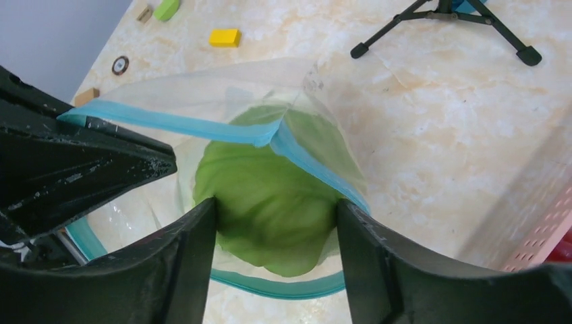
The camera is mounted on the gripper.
- The cabbage at pixel [270, 203] vs the surface at [548, 234]: is the first one farther from the camera? (yes/no)
- no
- depth from camera for the surface at [306, 161]
(in inches)
- 5.4 in
- Depth reading at the surface at [38, 98], in inches?
- 5.4 in
